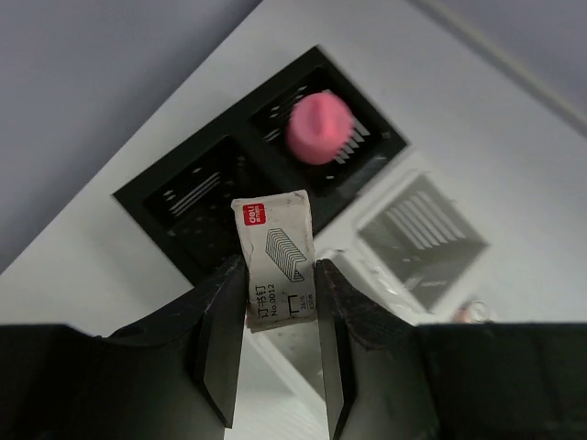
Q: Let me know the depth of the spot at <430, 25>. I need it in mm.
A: 467
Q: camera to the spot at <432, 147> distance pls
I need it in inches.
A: 16.8
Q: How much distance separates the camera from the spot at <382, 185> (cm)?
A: 26.4
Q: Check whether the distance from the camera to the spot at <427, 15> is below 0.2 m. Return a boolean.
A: False
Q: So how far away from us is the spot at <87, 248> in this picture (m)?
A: 0.340
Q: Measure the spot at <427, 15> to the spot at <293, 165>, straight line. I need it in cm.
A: 38.1
